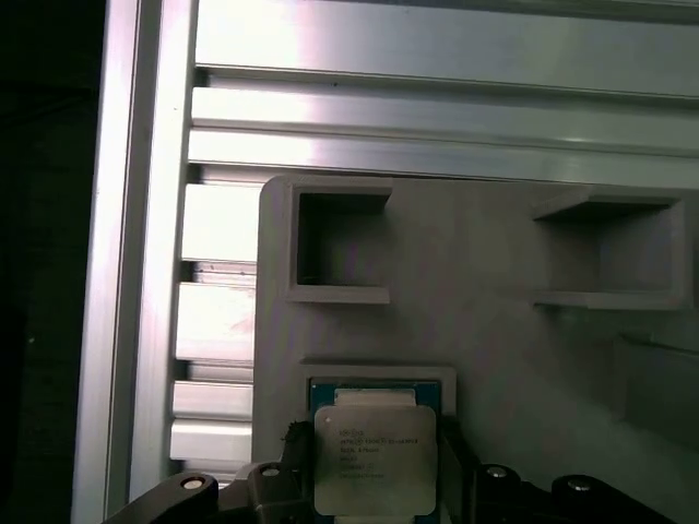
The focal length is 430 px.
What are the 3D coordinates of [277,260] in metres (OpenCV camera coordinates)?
(-0.027, -0.003, 0.170)

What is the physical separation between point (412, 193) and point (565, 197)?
0.055m

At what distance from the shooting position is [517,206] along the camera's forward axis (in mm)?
171

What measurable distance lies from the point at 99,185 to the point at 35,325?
1.054m

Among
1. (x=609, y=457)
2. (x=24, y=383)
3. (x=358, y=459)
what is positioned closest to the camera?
(x=358, y=459)

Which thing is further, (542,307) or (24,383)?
(24,383)

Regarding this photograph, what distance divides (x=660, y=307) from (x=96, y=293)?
0.201 meters

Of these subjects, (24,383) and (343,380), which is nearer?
(343,380)

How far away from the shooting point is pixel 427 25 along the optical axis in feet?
0.585

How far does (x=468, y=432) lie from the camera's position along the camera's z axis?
16.8 cm

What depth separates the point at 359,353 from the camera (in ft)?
0.553

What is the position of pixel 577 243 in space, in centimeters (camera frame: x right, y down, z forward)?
(9.0, -0.9, 17.0)

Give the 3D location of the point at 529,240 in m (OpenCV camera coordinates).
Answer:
(0.071, -0.011, 0.170)

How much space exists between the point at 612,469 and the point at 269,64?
0.213 meters

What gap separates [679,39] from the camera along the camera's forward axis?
0.180m

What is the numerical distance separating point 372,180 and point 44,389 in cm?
116.1

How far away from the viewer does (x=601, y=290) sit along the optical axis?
0.546ft

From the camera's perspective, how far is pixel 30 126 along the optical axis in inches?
39.75

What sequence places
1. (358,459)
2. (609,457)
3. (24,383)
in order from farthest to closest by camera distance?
(24,383), (609,457), (358,459)

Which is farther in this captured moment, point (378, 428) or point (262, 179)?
point (262, 179)

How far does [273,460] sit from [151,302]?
0.079 m

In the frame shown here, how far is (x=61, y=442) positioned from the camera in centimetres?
99.2

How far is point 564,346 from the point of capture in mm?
169
